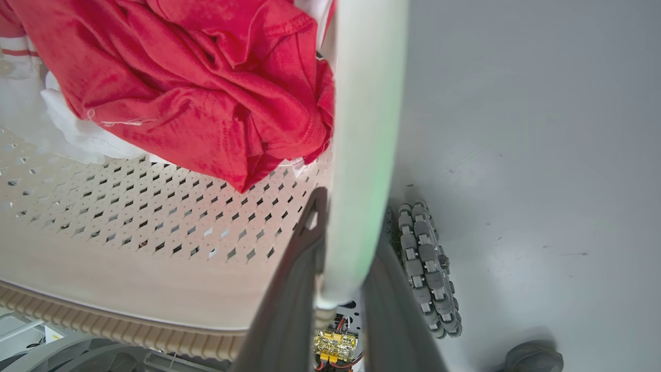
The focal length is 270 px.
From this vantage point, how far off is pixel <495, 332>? About 58.4 centimeters.
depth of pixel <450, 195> About 46.1 centimeters.
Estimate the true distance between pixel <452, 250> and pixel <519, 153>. About 20.8 centimeters.
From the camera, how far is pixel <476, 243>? About 49.2 centimeters.
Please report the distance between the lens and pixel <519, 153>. About 40.5 centimeters.
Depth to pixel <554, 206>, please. About 42.9 centimeters.
